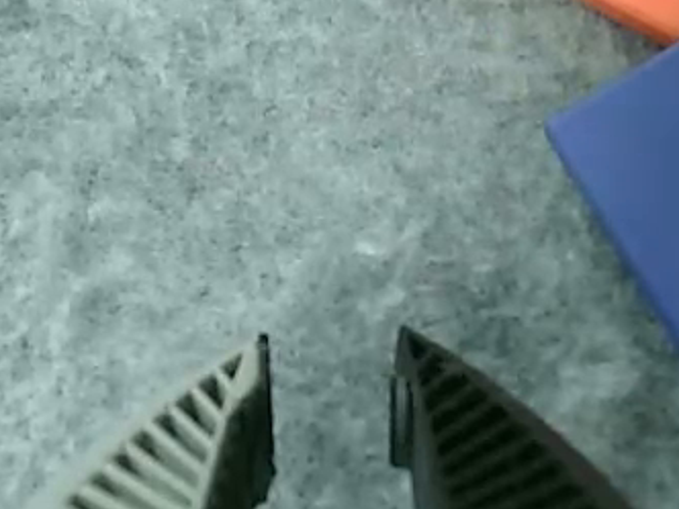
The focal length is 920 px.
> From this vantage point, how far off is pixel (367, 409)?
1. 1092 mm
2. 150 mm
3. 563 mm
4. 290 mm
2
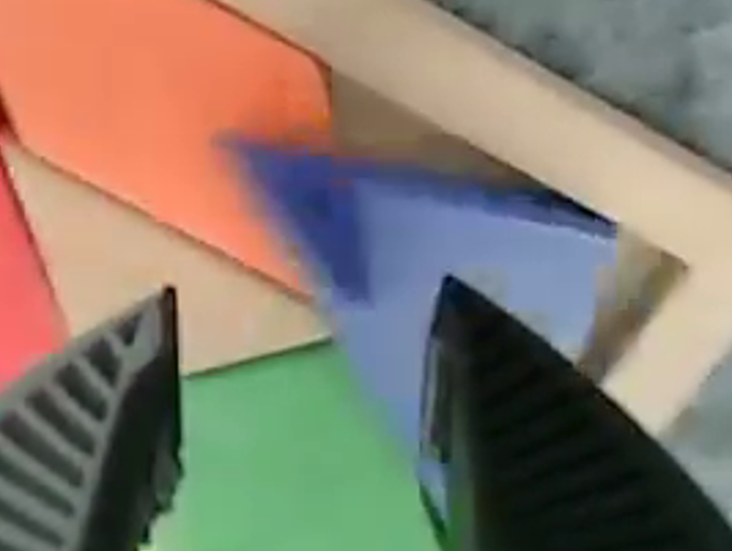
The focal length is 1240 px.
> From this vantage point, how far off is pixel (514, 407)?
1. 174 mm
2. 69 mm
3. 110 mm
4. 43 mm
3
